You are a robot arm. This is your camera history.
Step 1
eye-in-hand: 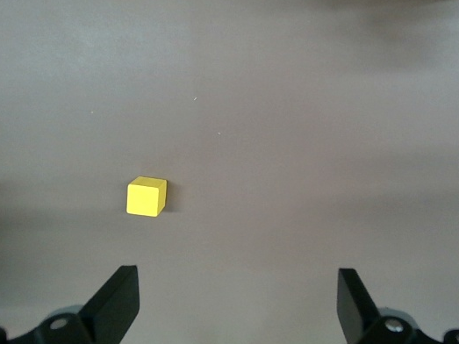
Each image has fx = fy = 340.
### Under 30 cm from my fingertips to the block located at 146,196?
No.

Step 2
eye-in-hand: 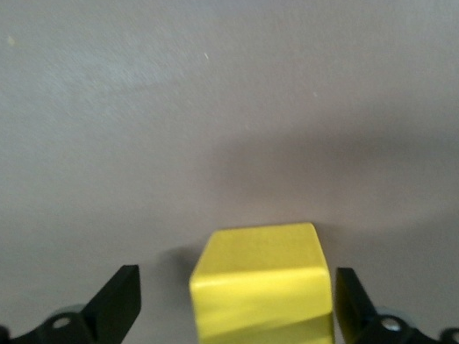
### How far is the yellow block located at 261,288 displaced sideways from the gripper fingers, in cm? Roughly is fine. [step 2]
Right 1 cm.

